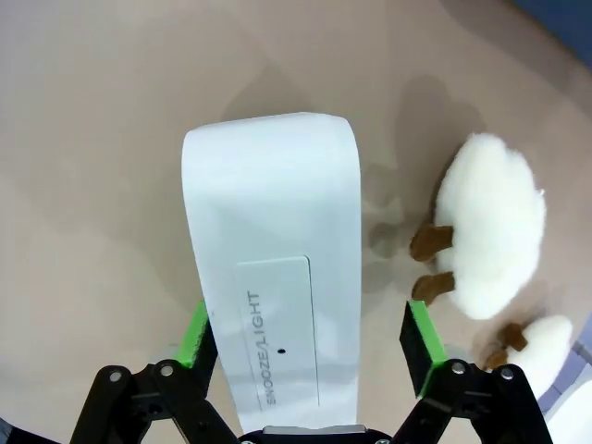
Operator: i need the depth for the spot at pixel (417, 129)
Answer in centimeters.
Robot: 15.8cm.
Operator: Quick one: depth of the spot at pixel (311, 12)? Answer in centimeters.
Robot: 13.2cm.
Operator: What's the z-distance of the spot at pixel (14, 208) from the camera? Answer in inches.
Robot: 5.4in.
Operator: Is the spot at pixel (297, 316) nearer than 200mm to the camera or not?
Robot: Yes.
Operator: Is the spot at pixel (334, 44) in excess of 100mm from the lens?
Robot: Yes.
